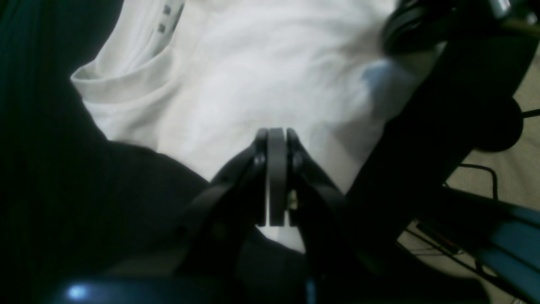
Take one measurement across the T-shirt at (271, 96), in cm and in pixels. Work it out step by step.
Physical size: about 31.4 cm
Edge pixels: (81, 96), (409, 96)
Size in the image = 409 - 81 = 328 px
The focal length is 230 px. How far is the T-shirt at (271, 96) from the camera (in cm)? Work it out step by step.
Distance from the camera = focal length * physical size / size in the image = 230 * 31.4 / 328 = 22.0 cm
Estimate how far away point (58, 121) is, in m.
0.255
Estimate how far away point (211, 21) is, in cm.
20.5
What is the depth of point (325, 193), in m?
0.074
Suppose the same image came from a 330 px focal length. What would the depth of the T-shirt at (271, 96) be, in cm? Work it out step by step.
Distance from the camera = focal length * physical size / size in the image = 330 * 31.4 / 328 = 31.6 cm
